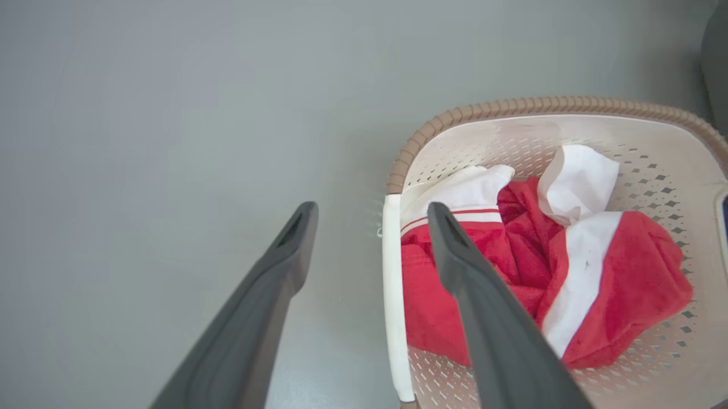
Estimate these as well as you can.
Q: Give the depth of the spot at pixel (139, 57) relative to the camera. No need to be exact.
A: 31 cm
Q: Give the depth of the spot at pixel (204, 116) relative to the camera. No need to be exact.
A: 31 cm
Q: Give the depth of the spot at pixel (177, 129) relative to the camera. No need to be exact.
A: 30 cm
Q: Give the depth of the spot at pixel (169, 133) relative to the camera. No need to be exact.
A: 30 cm
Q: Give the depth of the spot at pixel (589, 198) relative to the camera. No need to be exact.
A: 24 cm
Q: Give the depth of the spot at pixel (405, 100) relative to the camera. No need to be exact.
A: 33 cm
